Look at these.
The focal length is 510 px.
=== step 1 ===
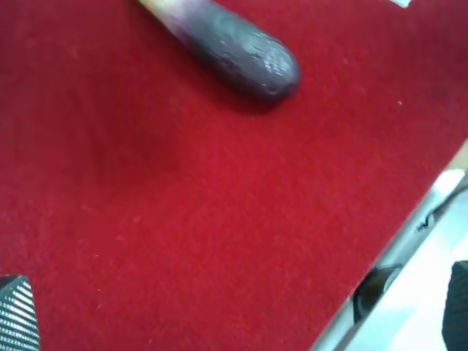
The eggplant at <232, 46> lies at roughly 14.2 inches from the camera.
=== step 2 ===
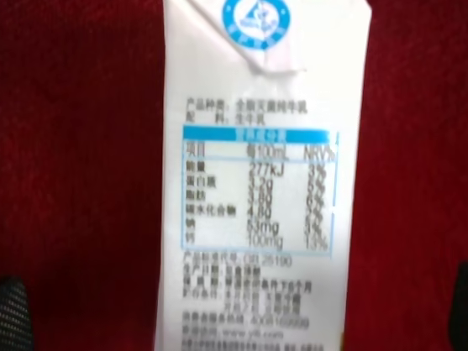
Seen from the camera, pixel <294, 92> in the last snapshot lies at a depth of 4.3 inches.
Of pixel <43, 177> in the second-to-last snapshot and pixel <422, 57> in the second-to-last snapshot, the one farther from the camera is pixel <422, 57> in the second-to-last snapshot.
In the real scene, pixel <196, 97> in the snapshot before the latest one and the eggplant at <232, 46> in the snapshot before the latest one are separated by 2.0 inches, point to point.
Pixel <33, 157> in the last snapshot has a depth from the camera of 6.5 inches.
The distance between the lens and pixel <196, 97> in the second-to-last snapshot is 15.4 inches.
